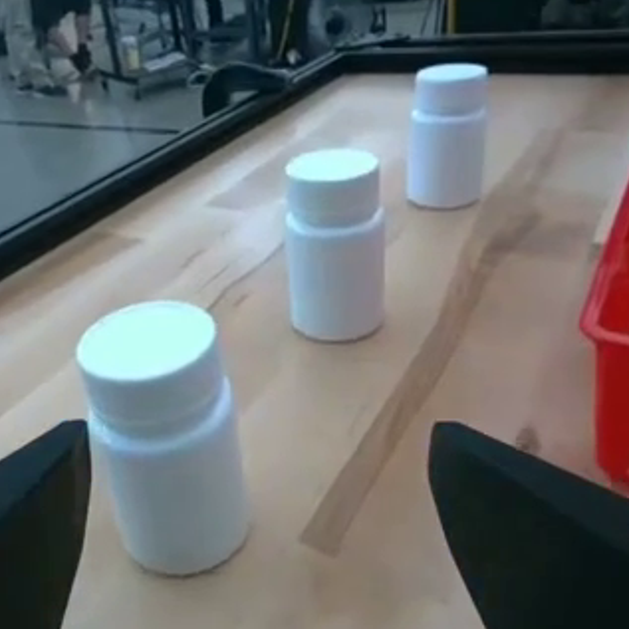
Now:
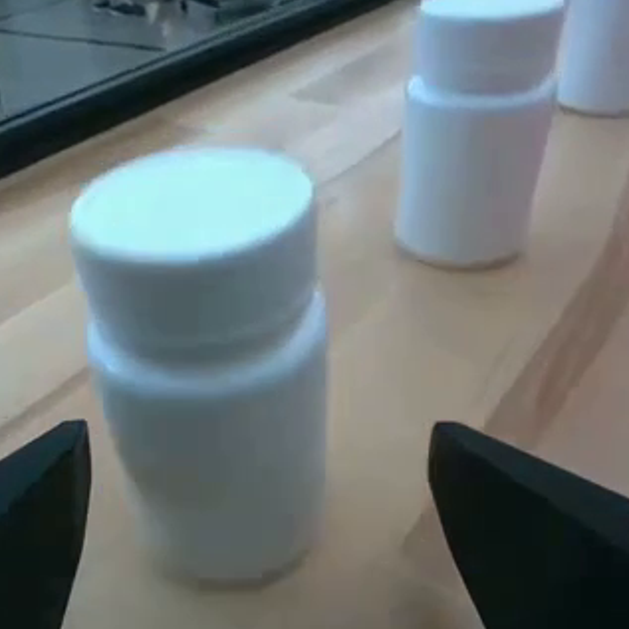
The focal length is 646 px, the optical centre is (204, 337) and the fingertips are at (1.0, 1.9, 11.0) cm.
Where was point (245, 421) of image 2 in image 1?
[188, 466]
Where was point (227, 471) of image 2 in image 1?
[181, 496]
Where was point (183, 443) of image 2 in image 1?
[153, 481]
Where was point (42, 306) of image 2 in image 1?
[32, 399]
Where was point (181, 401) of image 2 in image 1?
[149, 457]
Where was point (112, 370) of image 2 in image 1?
[108, 442]
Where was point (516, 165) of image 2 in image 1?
[365, 270]
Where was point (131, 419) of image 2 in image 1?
[121, 470]
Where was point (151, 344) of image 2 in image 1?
[130, 425]
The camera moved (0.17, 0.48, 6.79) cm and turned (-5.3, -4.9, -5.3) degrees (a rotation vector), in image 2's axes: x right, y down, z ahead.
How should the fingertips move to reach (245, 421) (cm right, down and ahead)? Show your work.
Match in image 1: (188, 466)
Lens distortion: small, but the shift is too small to rely on once the turn is undone
Depth by eye ≈ 9.6 cm
Right of the camera = (x - centre x) × depth / focal length = (245 - 204) × 9.6 / 646 = 0.6 cm
Down from the camera = (y - centre y) × depth / focal length = (421 - 337) × 9.6 / 646 = 1.2 cm
From the fingertips = (right, down, depth) - fingertips = (0.6, 1.2, 9.6) - (1.0, 1.9, 11.0) = (-0.4, -0.7, -1.4) cm
Would the fingertips close on that exact spot? maybe
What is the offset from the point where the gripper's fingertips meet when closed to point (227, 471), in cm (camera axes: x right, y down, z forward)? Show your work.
Match in image 1: (181, 496)
Lens distortion: small
With the camera's turn undone = (181, 496) rotated by (5.3, 4.9, 5.3) degrees = (225, 434)
Disparity in y = 434 - 471 = -37 px
Pixels from centre = 434 - 337 = 97 px
Depth = (focal length × move down - pixels from centre × move ahead) / disparity = (646 × 0.48 - 97 × 6.79) / (-37) = (310.08 - 658.63) / (-37) = -348.55 / (-37) = 9.4 cm
Right of the camera = (x - centre x) × depth / focal length = (227 - 204) × 9.4 / 646 = 0.3 cm
Down from the camera = (y - centre y) × depth / focal length = (471 - 337) × 9.4 / 646 = 1.9 cm
From the fingertips = (right, down, depth) - fingertips = (0.3, 1.9, 9.4) - (1.0, 1.9, 11.0) = (-0.7, 0.0, -1.6) cm
Would the fingertips close on that exact spot? yes
